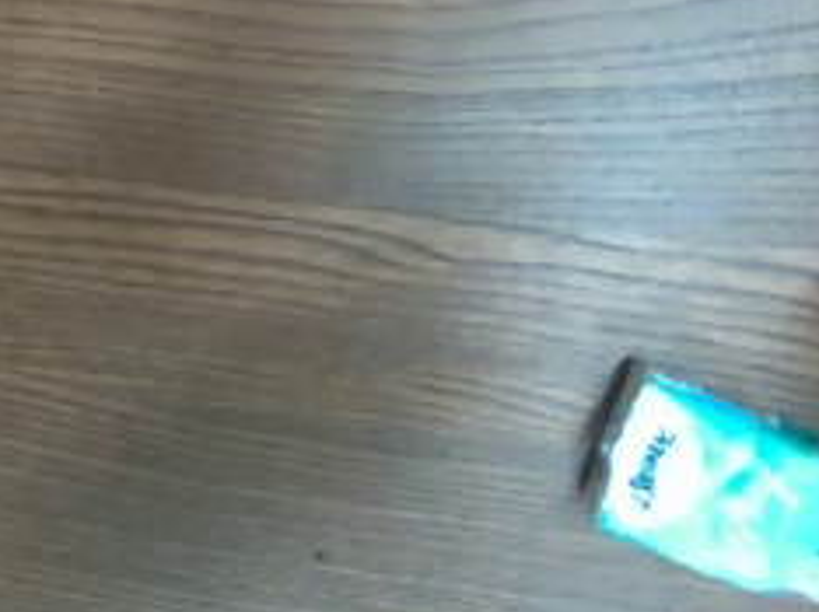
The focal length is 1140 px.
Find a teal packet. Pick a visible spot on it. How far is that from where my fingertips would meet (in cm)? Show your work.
Where the fingertips would meet: pixel (315, 542), depth ≈ 9.5 cm
Teal packet: pixel (722, 487), depth ≈ 34.3 cm
Forward = object depth - fingertip depth = 34.3 - 9.5 = 24.8 cm
Right of the fingertips ≈ 12.1 cm
Down from the fingertips ≈ 7.2 cm
Straight-line distance = √(forward² + right² + down²) = √(24.8² + 12.1² + 7.2²) = 28.5 cm
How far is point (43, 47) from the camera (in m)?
0.393
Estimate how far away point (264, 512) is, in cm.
38.2
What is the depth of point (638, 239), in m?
0.375
